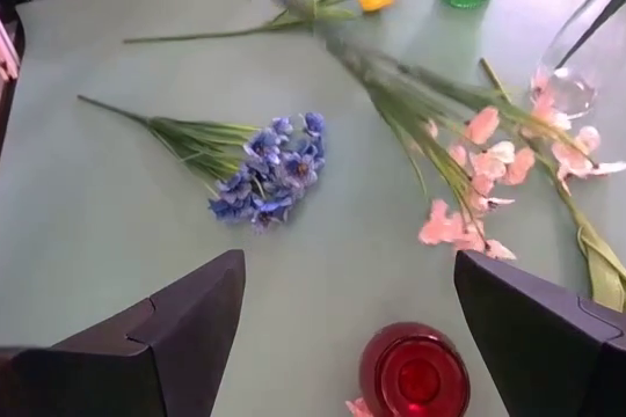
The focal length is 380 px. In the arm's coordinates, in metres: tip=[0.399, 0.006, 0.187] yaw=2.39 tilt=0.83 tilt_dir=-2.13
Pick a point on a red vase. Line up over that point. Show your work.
Red vase: at (415, 377)
Spot straight below the gripper: (388, 335)
Error right in the picture: about 0.014 m
Error up in the picture: about -0.025 m
Picture right, in the arm's axes = (cos(yaw), sin(yaw)) = (cos(2.39), sin(2.39)) = (-0.731, 0.683)
Picture up, in the arm's axes = (-sin(yaw), cos(yaw)) = (-0.683, -0.731)
Move = error right * picture right + error up * picture up = 0.014 * (-0.731, 0.683) + (-0.025) * (-0.683, -0.731) = (0.007, 0.028) m
Target = tip + move = (0.399, 0.006) + (0.007, 0.028) = (0.406, 0.034) m
Length of the move = sqrt(0.007^2 + 0.028^2) = 0.029 m
Already lined up (within 0.02 m)? 0.029 >= 0.02, so no
